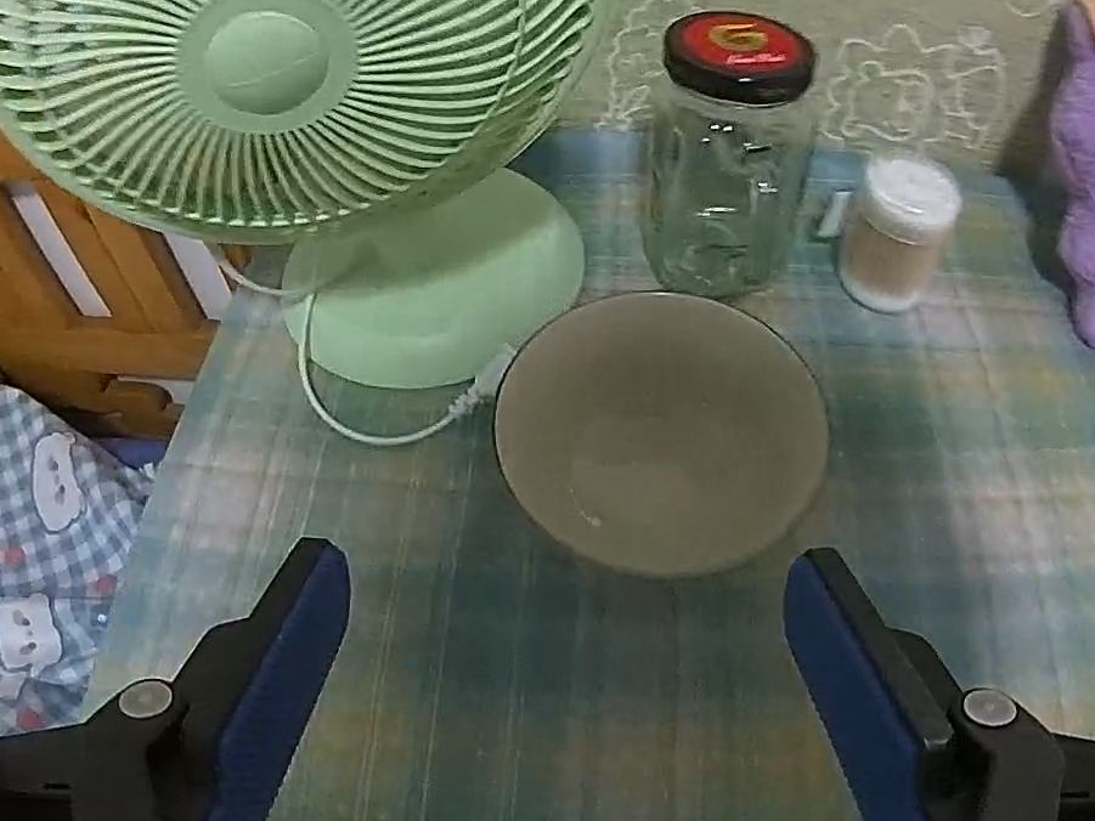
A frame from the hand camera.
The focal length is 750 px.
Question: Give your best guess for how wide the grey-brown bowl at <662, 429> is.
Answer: About 12 centimetres.

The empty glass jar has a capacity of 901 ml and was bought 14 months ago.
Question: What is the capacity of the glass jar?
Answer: The glass jar has a capacity of 901 ml.

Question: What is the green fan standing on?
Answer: A table with a checked covering

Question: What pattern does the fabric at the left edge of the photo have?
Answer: It has blue and white checks with white cartoon animals on it.

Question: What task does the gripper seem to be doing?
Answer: Possibly reaching for the bowl

